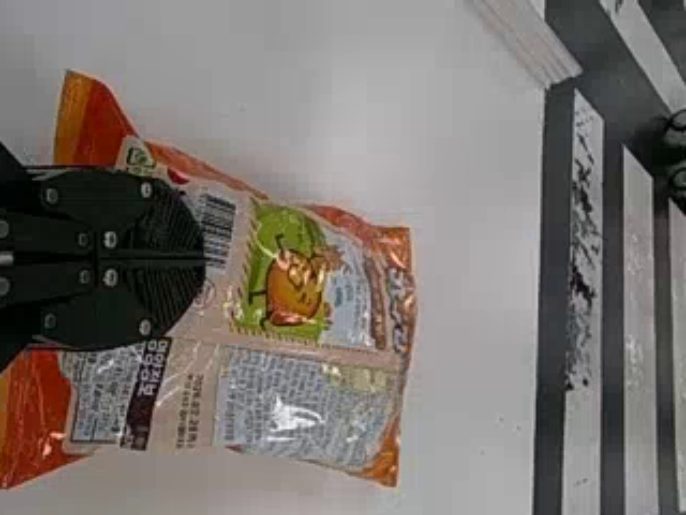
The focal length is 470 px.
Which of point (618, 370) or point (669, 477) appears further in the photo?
point (669, 477)

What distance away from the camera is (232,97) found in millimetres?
297

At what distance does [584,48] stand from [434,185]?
114.17 inches

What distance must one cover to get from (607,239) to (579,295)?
54.2cm

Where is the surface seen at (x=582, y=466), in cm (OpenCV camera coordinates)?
(112.9, 98.8, 217.4)

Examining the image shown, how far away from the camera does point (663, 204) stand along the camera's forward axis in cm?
345.9

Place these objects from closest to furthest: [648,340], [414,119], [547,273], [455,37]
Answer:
[414,119] → [455,37] → [547,273] → [648,340]

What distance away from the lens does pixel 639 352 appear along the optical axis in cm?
281.3

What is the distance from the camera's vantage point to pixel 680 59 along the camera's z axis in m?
4.235

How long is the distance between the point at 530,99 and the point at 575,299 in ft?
6.582

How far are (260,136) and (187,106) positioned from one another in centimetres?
5.0

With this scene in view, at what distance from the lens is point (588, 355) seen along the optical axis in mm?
2331

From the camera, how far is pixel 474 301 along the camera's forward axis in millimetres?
444

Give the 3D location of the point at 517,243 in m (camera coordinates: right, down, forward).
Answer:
(0.192, -0.015, 0.508)

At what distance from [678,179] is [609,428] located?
7.387 ft

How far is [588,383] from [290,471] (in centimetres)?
243.2

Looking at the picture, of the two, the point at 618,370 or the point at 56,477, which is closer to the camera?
the point at 56,477

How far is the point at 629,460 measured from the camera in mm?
2547

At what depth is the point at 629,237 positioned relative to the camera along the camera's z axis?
288.7 cm

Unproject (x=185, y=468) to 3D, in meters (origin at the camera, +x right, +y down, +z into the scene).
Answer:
(-0.085, 0.114, 0.251)

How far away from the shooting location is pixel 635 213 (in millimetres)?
3010

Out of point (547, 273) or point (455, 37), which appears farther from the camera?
point (547, 273)

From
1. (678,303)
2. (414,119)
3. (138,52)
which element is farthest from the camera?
(678,303)
